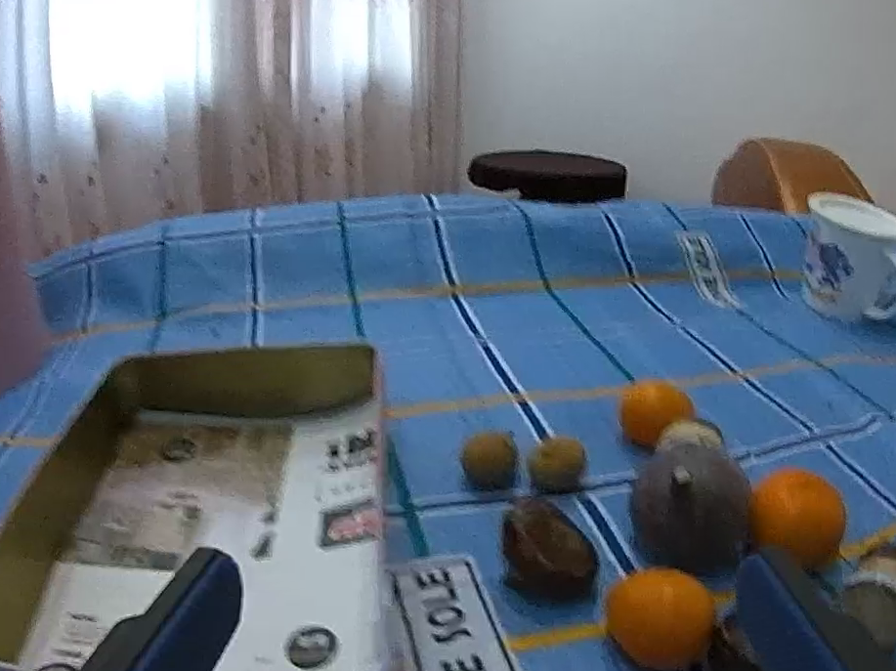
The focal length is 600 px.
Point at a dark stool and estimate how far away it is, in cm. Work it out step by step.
Pixel: (543, 175)
Opposite edges: (468, 168), (626, 184)
Span in pixels = sqrt((626 - 468)^2 + (184 - 168)^2) = 159 px
Physical span: about 58.7 cm
Depth = focal length * physical span / span in pixels = 600 * 58.7 / 159 = 221.5 cm
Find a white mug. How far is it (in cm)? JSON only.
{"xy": [858, 276], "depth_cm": 44.8}
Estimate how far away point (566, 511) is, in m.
0.260
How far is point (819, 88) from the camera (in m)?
2.048
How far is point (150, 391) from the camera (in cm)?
29.0
